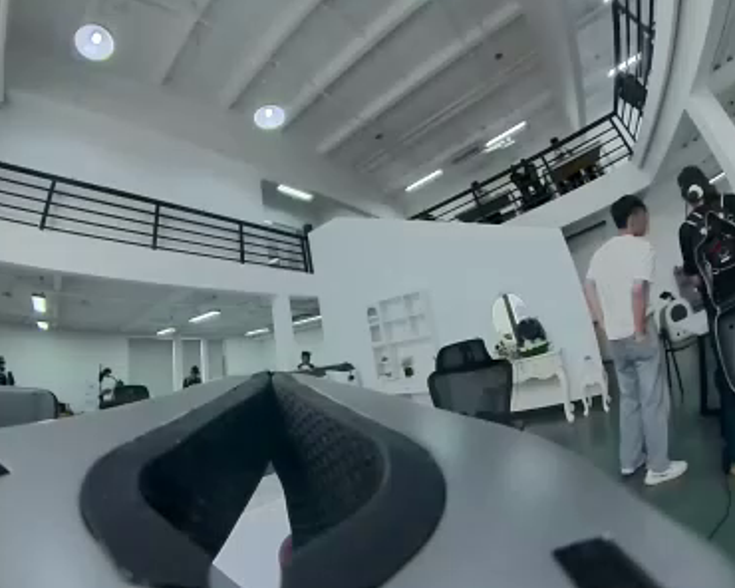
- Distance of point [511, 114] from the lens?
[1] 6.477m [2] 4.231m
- 1
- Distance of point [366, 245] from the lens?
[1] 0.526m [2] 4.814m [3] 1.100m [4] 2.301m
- 2
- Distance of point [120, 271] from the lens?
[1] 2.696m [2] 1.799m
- 1
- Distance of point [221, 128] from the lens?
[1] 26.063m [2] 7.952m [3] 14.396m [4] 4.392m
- 4
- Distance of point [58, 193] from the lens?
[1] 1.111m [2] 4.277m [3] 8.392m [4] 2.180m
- 4
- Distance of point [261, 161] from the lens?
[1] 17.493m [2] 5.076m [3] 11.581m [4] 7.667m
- 2
